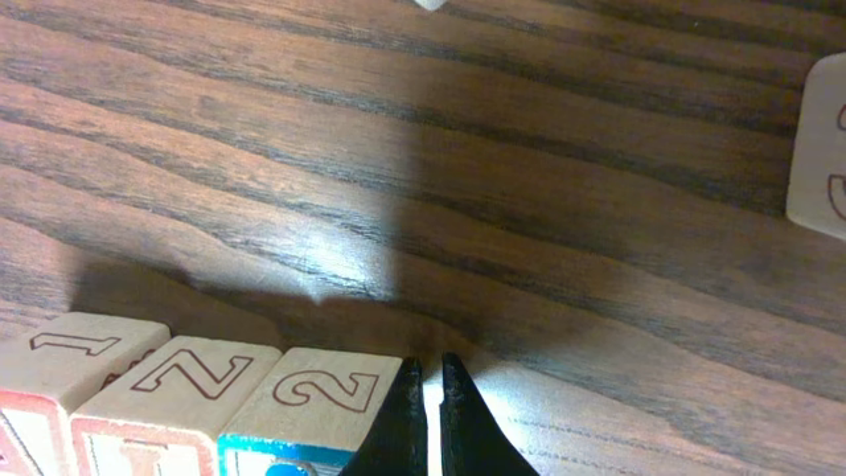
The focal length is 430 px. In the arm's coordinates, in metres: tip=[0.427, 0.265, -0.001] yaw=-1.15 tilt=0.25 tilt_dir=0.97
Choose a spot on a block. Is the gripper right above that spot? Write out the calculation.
Block: pixel (74, 355)
Where the gripper would land: (421, 379)
Gap right in the picture ≈ -0.072 m
Gap up in the picture ≈ 0.009 m
Picture right, in the arm's axes = (cos(yaw), sin(yaw)) = (cos(-1.15), sin(-1.15)) = (0.408, -0.913)
Picture up, in the arm's axes = (-sin(yaw), cos(yaw)) = (0.913, 0.408)
Move = gap right × picture right + gap up × picture up = -0.072 × (0.408, -0.913) + 0.009 × (0.913, 0.408) = (-0.021, 0.069) m
New position = tip + move = (0.427, 0.265) + (-0.021, 0.069) = (0.406, 0.334) m
Distance to move = √((-0.021)² + 0.069²) = 0.072 m
Lined up (within 0.02 m)? 0.072 ≥ 0.02, so no
